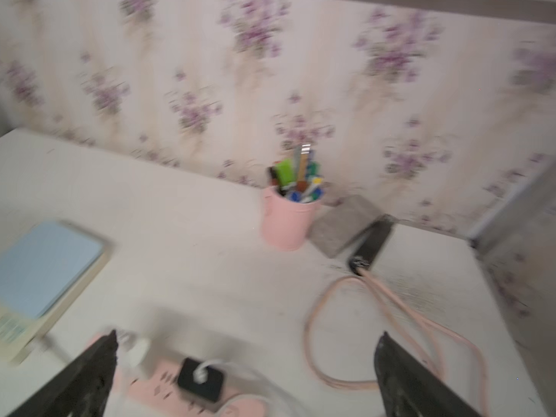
Question: What's the camera's distance to the scale at (18,295)?
Answer: 348mm

Question: How far should the end effector advance along its axis to be level with the pink pen cup at (288,218)?
Answer: 308mm

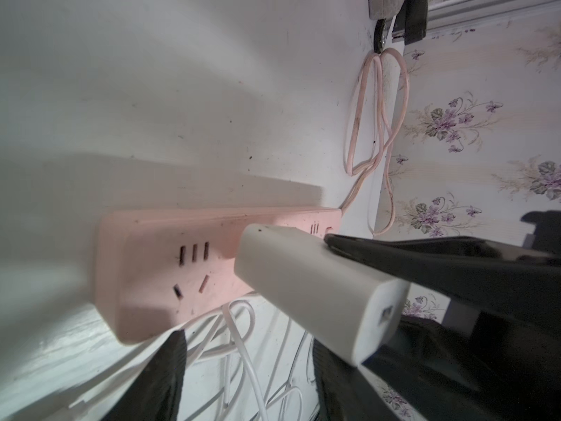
Question: What's the camera's distance to the pink power strip at (165,252)?
Answer: 90mm

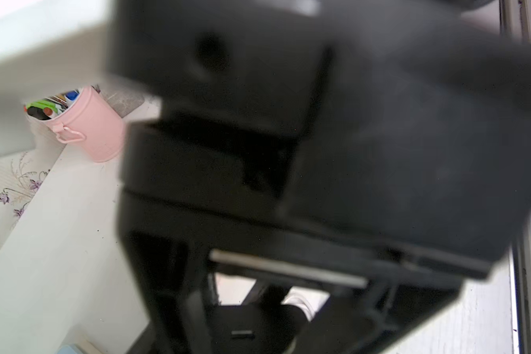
Question: What's the camera's distance to the pink pen cup at (91,127)?
Answer: 432mm

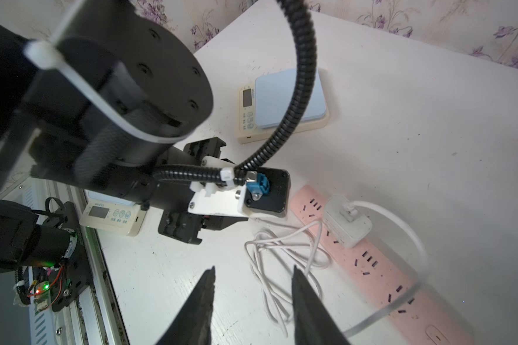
Question: What's the camera's distance to the white adapter at (347,223)?
Answer: 201mm

